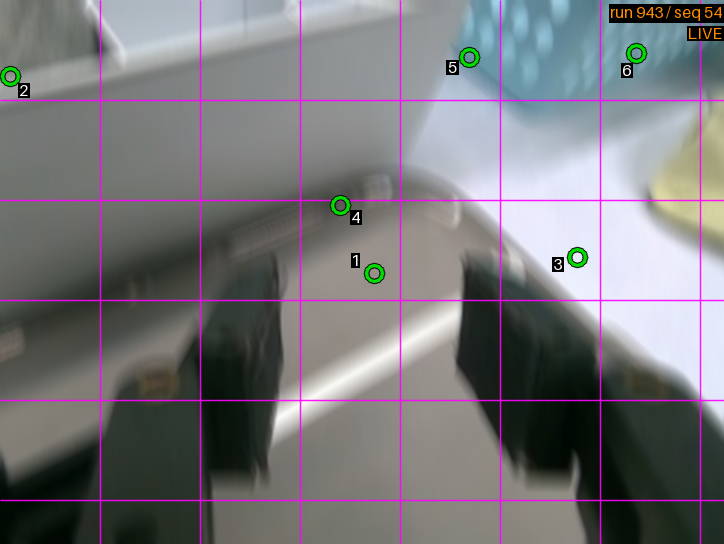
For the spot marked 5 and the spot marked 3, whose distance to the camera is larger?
spot marked 5
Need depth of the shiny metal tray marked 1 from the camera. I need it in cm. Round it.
18
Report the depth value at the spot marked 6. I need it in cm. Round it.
26
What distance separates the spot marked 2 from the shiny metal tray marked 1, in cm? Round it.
12
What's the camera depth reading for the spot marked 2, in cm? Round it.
12
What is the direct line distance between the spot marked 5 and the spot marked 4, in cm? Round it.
13
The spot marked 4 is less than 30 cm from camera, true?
Yes.
